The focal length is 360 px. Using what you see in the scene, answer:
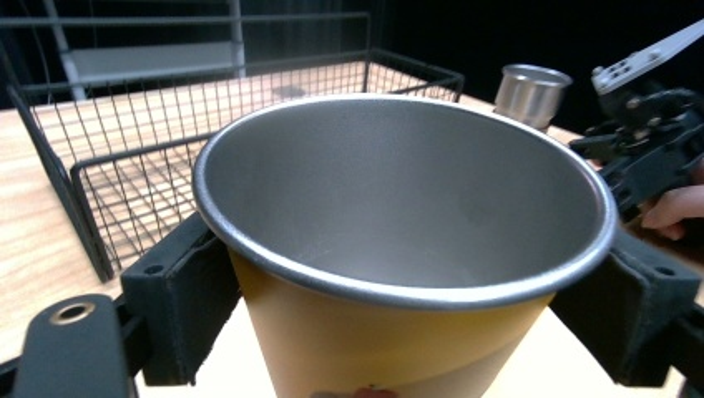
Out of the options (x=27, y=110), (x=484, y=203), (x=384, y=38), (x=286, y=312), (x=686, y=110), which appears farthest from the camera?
(x=384, y=38)

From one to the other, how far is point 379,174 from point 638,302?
71 millimetres

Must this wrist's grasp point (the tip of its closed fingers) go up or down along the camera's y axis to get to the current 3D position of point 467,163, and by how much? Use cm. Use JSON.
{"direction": "up", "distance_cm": 1.7}

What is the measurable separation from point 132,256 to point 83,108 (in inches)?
11.23

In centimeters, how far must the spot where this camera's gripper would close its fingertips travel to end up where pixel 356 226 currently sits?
1.5

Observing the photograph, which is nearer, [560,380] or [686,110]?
[560,380]

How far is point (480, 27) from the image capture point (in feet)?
3.958

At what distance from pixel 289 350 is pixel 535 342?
0.195 meters

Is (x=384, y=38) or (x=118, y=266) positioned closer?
(x=118, y=266)

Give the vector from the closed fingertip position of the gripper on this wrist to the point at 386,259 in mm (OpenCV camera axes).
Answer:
(3, 15, 22)

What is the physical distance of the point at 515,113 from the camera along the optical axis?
420mm

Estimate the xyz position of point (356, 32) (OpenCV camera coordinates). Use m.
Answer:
(0.017, -0.732, 1.574)

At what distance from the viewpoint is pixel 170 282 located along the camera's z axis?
0.062 metres

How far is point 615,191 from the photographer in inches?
10.22

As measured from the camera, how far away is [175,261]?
0.216ft

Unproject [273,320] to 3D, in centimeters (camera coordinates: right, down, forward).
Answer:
(-1.3, 2.0, 6.0)

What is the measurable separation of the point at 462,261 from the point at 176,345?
0.269ft

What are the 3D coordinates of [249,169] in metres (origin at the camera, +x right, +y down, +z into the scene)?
(-0.024, -0.007, 0.085)

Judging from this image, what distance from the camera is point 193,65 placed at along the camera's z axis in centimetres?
175.2

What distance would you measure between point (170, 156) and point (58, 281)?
159 mm

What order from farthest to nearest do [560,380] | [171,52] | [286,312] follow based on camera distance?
[171,52]
[560,380]
[286,312]

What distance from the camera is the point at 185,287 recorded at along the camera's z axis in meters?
0.066

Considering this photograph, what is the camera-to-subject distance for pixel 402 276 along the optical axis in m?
0.136

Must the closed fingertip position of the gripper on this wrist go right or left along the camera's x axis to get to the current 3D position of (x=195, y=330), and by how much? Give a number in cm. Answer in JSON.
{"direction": "left", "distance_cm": 4.0}

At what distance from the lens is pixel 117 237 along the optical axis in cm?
24.8

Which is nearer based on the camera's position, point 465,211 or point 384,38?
point 465,211

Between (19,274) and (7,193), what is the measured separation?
102mm
